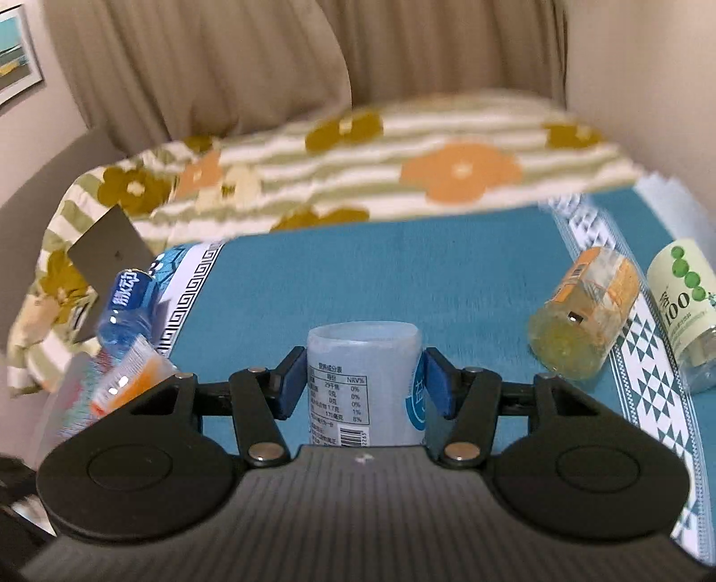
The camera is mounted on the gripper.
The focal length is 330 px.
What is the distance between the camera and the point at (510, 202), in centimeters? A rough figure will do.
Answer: around 61 cm
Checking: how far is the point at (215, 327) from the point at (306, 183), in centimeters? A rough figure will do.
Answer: around 63 cm
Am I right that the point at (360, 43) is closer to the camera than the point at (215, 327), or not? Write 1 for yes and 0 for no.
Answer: 0
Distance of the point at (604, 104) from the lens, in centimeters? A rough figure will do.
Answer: around 78 cm
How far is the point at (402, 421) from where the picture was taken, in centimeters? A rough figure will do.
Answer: around 11 cm
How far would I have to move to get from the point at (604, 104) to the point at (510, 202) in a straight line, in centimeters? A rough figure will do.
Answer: around 69 cm
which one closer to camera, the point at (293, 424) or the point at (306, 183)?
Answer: the point at (293, 424)
